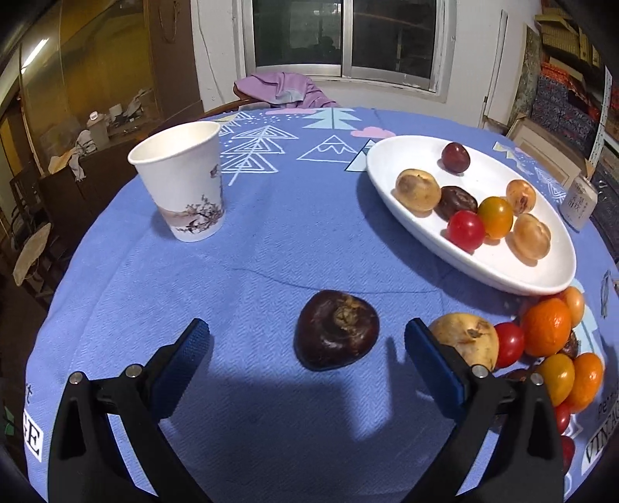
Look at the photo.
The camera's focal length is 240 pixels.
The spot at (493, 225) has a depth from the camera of 15.4 cm.
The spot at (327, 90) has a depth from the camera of 105.0 cm.
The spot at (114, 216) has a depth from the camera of 20.3 cm.
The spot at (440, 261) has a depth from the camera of 16.5 cm.
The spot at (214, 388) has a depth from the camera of 10.8 cm.
